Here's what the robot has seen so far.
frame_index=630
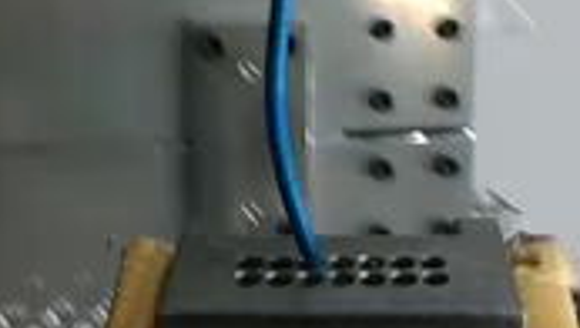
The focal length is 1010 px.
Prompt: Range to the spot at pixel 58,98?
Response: 0.406 metres or so.

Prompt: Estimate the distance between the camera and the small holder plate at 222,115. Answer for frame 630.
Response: I'd estimate 0.413 metres.

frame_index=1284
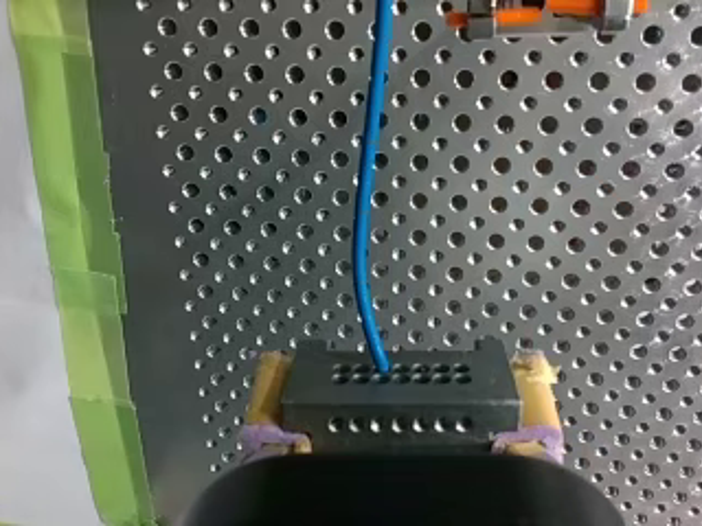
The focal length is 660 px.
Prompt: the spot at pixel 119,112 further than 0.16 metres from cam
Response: yes

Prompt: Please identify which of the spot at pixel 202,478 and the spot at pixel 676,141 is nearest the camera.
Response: It's the spot at pixel 676,141.

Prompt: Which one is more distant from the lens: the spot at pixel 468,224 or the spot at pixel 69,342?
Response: The spot at pixel 69,342 is further.

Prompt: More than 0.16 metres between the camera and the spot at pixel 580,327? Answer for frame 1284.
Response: yes

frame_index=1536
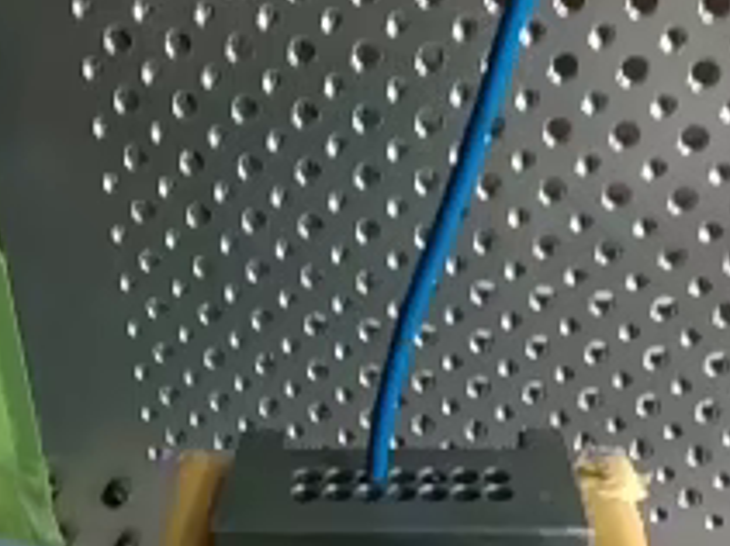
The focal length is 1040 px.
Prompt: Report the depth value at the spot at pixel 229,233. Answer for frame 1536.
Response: It's 0.361 metres away.

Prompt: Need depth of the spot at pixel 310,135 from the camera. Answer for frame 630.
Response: About 0.425 metres from the camera.

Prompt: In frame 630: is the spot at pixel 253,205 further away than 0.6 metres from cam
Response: no

